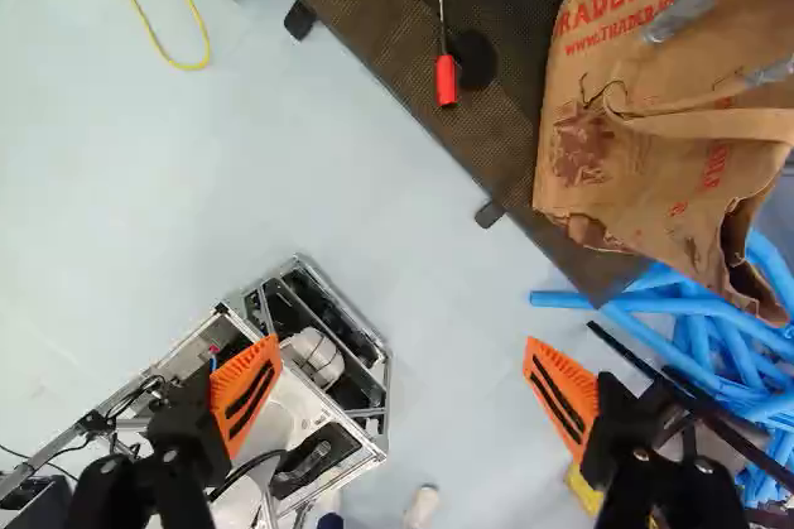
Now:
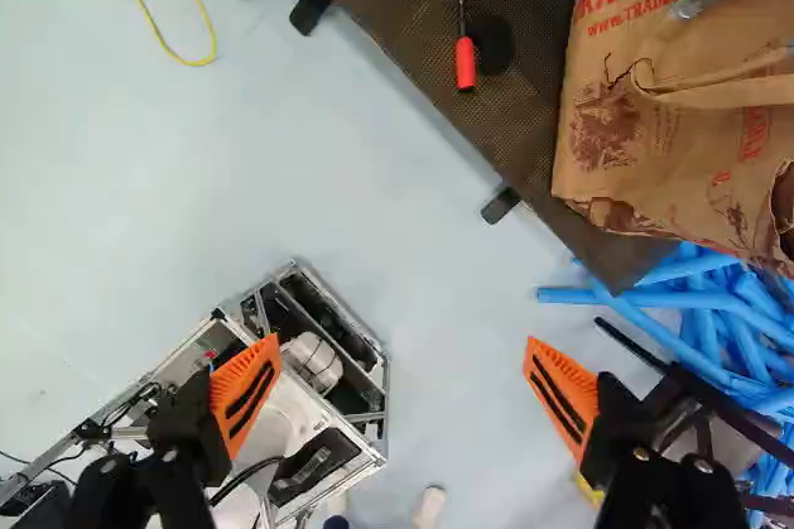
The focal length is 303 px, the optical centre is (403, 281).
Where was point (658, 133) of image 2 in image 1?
[631, 153]
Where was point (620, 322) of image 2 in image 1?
[611, 327]
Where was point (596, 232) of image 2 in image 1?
[576, 245]
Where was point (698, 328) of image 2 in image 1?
[690, 334]
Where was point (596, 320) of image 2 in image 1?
[589, 324]
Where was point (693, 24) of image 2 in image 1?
[663, 49]
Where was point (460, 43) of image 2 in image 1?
[440, 61]
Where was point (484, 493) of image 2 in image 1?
[477, 492]
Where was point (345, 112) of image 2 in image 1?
[339, 117]
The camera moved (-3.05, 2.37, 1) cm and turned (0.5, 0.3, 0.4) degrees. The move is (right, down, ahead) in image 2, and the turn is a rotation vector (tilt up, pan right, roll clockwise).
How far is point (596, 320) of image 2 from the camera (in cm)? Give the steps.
In image 1: (589, 324)
Lens distortion: small
With the camera's turn undone = (589, 324) rotated by (-0.5, -0.3, -0.4) degrees = (587, 325)
Parallax in x = 587 - 596 = -9 px, too small to triangulate
Estimated depth ≈ 125.5 cm
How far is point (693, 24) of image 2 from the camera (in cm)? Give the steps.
In image 1: (663, 49)
Lens distortion: too large to triangulate
Estimated depth ≈ 27.6 cm
